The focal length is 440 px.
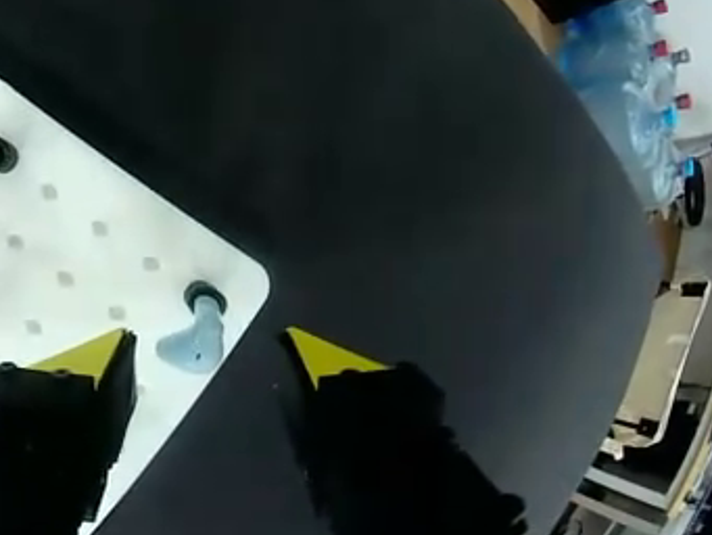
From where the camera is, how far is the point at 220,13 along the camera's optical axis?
0.135 meters

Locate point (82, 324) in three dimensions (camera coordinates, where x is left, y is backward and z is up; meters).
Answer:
(0.083, -0.120, -0.022)

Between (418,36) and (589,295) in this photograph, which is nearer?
(418,36)

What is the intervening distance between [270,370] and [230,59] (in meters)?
0.116

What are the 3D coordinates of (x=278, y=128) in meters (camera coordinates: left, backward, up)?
(0.027, -0.152, 0.050)

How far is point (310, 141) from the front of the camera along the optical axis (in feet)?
0.522

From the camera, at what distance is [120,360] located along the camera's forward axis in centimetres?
10.1

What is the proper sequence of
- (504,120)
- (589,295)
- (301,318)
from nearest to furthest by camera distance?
(301,318) → (504,120) → (589,295)

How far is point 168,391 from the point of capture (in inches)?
5.39

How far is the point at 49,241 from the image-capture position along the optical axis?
0.364ft

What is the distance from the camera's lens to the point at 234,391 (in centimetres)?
15.7

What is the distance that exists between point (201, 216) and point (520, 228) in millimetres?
167

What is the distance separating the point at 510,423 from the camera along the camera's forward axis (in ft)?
0.826

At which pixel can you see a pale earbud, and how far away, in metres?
[186,360], 0.107 metres

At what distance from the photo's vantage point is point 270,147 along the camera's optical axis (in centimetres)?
15.1

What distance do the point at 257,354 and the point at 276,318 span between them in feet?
0.049

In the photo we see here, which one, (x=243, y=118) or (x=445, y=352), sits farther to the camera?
(x=445, y=352)

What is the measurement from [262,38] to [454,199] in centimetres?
11.0
